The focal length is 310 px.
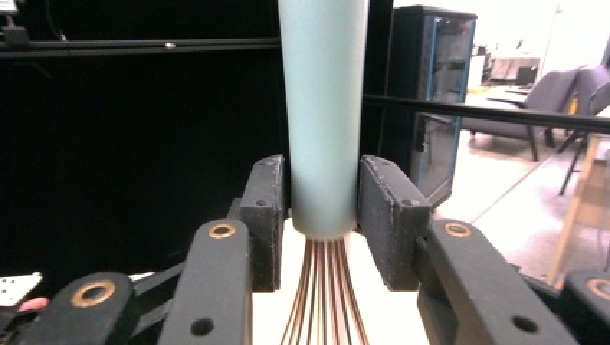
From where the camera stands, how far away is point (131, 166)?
1034mm

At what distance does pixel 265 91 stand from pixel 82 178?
70.7cm

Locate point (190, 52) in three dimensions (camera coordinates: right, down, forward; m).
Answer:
(-0.380, -0.401, 1.042)

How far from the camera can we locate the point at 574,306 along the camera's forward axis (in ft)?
0.187

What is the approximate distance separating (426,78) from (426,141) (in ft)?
1.131

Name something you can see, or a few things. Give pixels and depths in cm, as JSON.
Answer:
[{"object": "handle", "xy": [324, 108], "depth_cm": 8.7}]

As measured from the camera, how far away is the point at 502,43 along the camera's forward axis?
154.78 inches

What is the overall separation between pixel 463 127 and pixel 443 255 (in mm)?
3176

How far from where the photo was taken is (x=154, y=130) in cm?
104.8

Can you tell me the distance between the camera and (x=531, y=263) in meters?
1.503

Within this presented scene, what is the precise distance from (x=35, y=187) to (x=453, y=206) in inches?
83.50

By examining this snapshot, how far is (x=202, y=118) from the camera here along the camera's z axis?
1.137 m

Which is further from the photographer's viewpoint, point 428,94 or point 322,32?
point 428,94

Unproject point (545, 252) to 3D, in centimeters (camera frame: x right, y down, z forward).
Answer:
(123.0, 40.8, 157.7)

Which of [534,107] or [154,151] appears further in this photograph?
[534,107]

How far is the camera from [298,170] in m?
0.098

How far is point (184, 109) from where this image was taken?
42.89 inches
